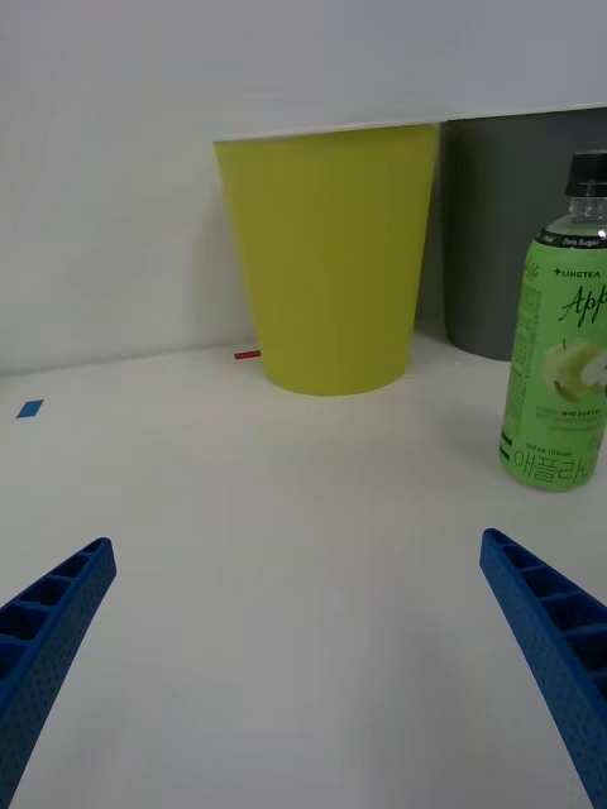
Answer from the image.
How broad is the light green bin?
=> 16.8 cm
